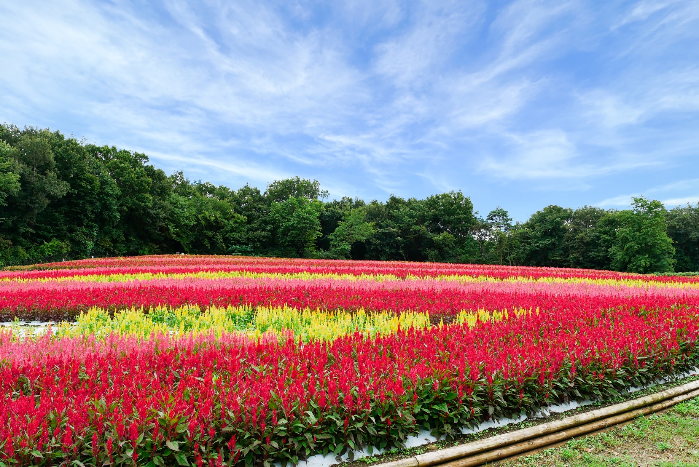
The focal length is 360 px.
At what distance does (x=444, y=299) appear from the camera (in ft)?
24.5

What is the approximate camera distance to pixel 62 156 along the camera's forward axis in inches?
1166

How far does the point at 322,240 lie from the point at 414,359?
133 ft

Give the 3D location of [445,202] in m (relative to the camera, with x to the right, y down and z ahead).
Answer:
(11.16, -3.64, 41.69)

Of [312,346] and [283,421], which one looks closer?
[283,421]

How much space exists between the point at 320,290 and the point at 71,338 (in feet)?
15.3

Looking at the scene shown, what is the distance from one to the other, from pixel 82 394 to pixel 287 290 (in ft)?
17.9

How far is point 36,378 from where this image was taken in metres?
3.22

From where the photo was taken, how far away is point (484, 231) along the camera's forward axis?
137 ft

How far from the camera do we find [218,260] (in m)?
20.5

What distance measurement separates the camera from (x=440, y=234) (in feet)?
136

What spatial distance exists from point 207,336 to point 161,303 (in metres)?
3.39

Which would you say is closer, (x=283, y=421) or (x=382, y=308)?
(x=283, y=421)

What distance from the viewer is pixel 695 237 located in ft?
125

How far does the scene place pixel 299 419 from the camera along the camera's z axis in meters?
2.76

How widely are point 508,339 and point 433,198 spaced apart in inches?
1547

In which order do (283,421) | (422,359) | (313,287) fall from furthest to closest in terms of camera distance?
1. (313,287)
2. (422,359)
3. (283,421)

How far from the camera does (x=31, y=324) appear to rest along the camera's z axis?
259 inches

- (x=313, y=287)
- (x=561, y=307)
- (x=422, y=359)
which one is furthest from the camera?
(x=313, y=287)

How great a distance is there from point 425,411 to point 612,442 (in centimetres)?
190

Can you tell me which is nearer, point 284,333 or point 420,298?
point 284,333

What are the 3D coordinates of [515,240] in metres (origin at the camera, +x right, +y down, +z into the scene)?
(19.06, 0.81, 41.22)

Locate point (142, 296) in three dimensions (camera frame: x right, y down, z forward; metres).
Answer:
(-4.40, 1.33, 7.63)
